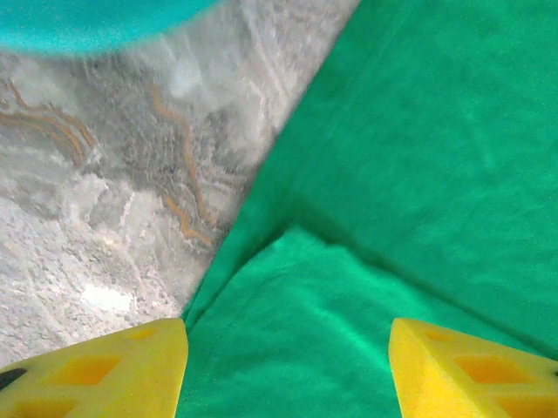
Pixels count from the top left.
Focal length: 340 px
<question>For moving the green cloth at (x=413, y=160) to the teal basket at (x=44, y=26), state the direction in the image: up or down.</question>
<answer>up</answer>
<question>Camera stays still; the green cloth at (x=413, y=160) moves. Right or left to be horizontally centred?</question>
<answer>left</answer>
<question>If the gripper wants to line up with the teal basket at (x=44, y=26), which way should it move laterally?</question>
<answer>left</answer>
